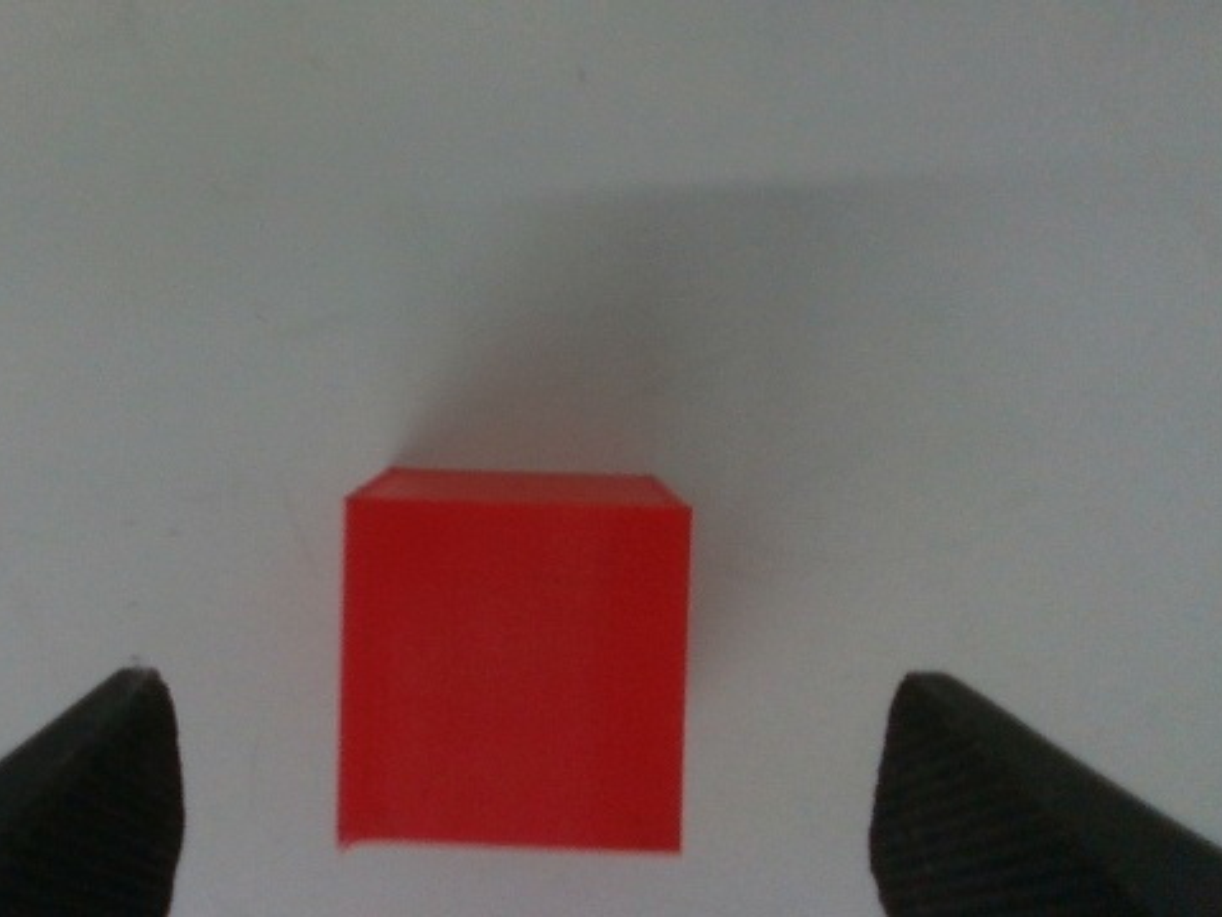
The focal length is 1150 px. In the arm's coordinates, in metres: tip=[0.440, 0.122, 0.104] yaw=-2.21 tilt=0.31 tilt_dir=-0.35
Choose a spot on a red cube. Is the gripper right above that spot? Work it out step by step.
Red cube: at (515, 576)
Going straight down, the gripper lands at: (537, 658)
Offset right in the image: about -0.004 m
Offset up in the image: about 0.012 m
Image right, in the arm's axes = (cos(yaw), sin(yaw)) = (cos(-2.21), sin(-2.21)) = (-0.597, -0.803)
Image up, in the arm's axes = (-sin(yaw), cos(yaw)) = (0.803, -0.597)
Move = offset right * image right + offset up * image up = -0.004 * (-0.597, -0.803) + 0.012 * (0.803, -0.597) = (0.012, -0.004) m
Target = tip + move = (0.440, 0.122) + (0.012, -0.004) = (0.452, 0.118) m
Length of the move = sqrt(0.012^2 + (-0.004)^2) = 0.013 m
Lined up (within 0.02 m)? 0.013 < 0.02, so yes
